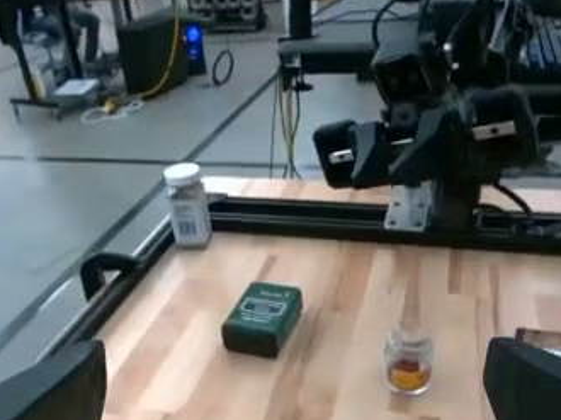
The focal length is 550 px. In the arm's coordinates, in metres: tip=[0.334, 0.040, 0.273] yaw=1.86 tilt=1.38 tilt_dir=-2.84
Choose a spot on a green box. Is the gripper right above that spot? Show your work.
Green box: pixel (266, 313)
Where the gripper would land: below the picture
Gap right in the picture ≈ -0.018 m
Gap up in the picture ≈ 0.364 m
Picture right, in the arm's axes = (cos(yaw), sin(yaw)) = (cos(1.86), sin(1.86)) = (-0.285, 0.958)
Picture up, in the arm's axes = (-sin(yaw), cos(yaw)) = (-0.958, -0.285)
Move = gap right × picture right + gap up × picture up = -0.018 × (-0.285, 0.958) + 0.364 × (-0.958, -0.285) = (-0.344, -0.121) m
New position = tip + move = (0.334, 0.040) + (-0.344, -0.121) = (-0.010, -0.081) m
Length of the move = √((-0.344)² + (-0.121)²) = 0.365 m
Lined up (within 0.02 m)? 0.365 ≥ 0.02, so no
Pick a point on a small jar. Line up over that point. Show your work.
Small jar: pixel (408, 347)
Where the gripper would land: below the picture
Gap right in the picture ≈ 0.100 m
Gap up in the picture ≈ 0.274 m
Picture right, in the arm's axes = (cos(yaw), sin(yaw)) = (cos(1.86), sin(1.86)) = (-0.285, 0.958)
Picture up, in the arm's axes = (-sin(yaw), cos(yaw)) = (-0.958, -0.285)
Move = gap right × picture right + gap up × picture up = 0.100 × (-0.285, 0.958) + 0.274 × (-0.958, -0.285) = (-0.291, 0.018) m
New position = tip + move = (0.334, 0.040) + (-0.291, 0.018) = (0.043, 0.058) m
Length of the move = √((-0.291)² + 0.018²) = 0.292 m
Already lined up (within 0.02 m)? 0.292 ≥ 0.02, so no
